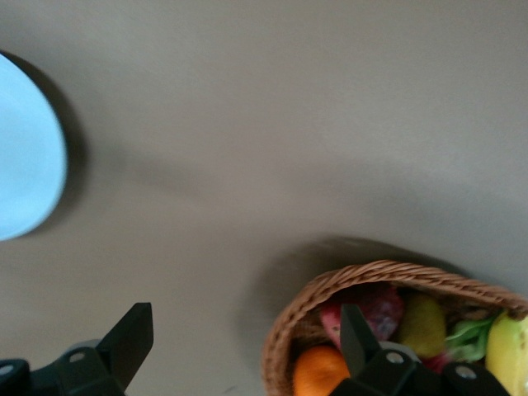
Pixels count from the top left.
The vertical direction in the picture that takes the blue plate at (34,161) to the banana at (506,350) is down.
To reach the blue plate at (34,161), the banana at (506,350) would have to move horizontally in the image, toward the left.
